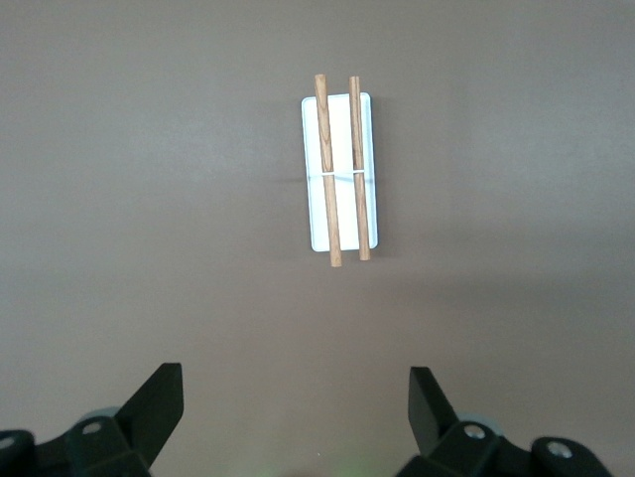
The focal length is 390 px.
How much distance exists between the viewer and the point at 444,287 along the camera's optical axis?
62.8cm

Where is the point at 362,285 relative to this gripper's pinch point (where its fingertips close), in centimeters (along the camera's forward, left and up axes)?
(47.0, -7.9, -0.8)

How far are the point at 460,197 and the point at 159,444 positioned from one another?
1.862 ft

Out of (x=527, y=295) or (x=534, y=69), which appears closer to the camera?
(x=534, y=69)

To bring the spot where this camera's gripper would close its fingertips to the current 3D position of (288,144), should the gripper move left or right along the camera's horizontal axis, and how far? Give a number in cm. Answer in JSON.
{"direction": "left", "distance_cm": 4.1}

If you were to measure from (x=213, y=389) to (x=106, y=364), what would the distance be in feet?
0.645

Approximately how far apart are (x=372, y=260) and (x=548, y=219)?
0.930ft

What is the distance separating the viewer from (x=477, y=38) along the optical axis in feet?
1.868

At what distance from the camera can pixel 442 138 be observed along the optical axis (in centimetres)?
59.4

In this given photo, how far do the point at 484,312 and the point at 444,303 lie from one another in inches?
2.70

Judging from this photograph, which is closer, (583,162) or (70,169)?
(583,162)

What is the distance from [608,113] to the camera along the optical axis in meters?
0.574

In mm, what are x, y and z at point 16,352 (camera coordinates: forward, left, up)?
(682, 545, -196)

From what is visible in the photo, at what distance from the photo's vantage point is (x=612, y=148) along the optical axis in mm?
581

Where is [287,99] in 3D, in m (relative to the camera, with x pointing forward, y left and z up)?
(0.597, 0.052, 0.222)

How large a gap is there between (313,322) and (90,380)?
417 mm

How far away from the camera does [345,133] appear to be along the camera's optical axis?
57.6 centimetres

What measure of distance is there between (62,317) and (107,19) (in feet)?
1.637

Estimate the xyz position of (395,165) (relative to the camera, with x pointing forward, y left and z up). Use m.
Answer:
(0.603, -0.117, 0.121)

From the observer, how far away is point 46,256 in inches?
25.74

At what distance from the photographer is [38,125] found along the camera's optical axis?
24.44 inches

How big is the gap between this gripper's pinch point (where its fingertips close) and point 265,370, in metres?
0.532

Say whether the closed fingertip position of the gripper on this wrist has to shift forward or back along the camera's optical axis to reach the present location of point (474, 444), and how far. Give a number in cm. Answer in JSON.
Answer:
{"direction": "back", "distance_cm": 6.4}

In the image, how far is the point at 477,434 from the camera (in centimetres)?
10.4
